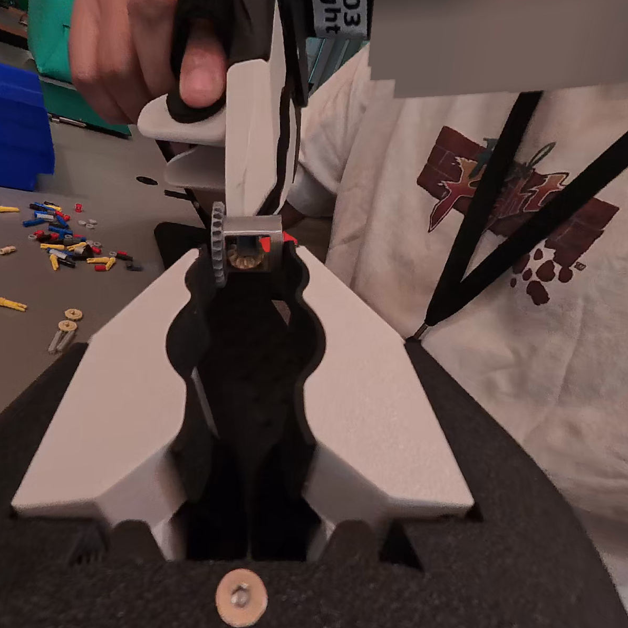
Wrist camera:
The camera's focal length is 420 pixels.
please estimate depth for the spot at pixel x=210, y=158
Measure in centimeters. 18.7 centimeters
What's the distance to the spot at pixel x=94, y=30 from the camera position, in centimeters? 18.1 centimeters
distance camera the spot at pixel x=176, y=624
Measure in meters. 0.047 meters
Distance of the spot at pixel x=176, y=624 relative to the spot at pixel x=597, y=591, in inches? 2.1 inches
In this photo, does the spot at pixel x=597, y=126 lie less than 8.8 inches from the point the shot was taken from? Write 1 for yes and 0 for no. 0
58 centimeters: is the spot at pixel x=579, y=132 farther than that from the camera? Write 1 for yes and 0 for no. 0
